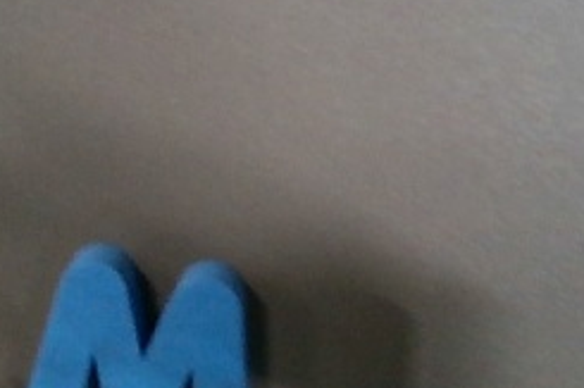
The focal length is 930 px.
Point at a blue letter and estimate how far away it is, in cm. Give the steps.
Position in the image: (98, 317)
Edges: (45, 331), (245, 360)
Size in pixels = √((245 − 45)² + (360 − 331)²) = 202 px
True size ≈ 3.4 cm
Distance = focal length × true size / size in pixels = 930 × 3.4 / 202 = 15.7 cm
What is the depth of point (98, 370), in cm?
15.7
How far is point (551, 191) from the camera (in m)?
0.155
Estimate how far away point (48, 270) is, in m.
0.160
